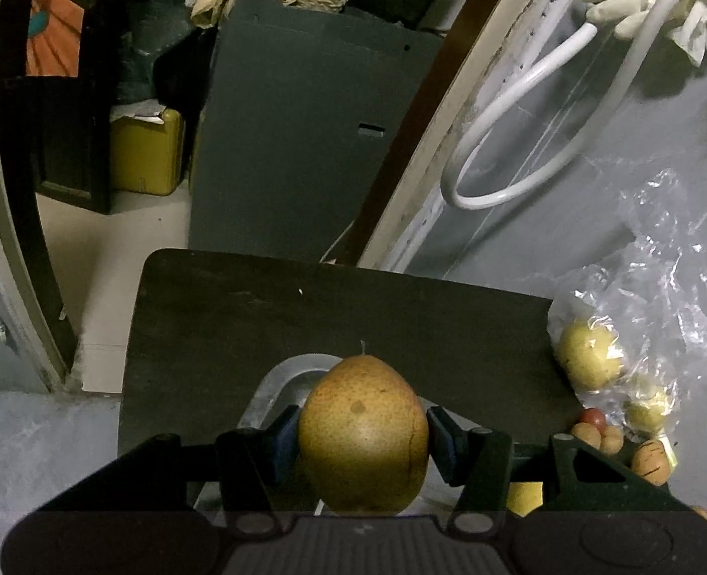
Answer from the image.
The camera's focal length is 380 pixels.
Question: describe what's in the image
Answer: A black gripper holds a round brownish-yellow fruit over a metal tray on a dark table, with more fruit and a plastic bag to the right and a doorway behind.

Question: pixel <559, 337> further than 16 centimeters from cam
True or false?
Answer: True

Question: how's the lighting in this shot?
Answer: It's fairly dim, with the background darker in places, but the main objects are still easy to make out.

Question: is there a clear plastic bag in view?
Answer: Yes, there's a clear plastic bag on the right side.

Question: Estimate the distance from the camera to pixel <55, 273>. Use a full sentence.
Answer: Seen from the camera, pixel <55, 273> lies at a depth of 94.2 centimeters.

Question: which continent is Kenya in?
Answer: Africa

Question: Is it the pear at <364, 439> or pixel <180, 212> that's closer to the camera? Use a full sentence.
Answer: Checking the pear at <364, 439> against pixel <180, 212>, the one with less depth is the pear at <364, 439>.

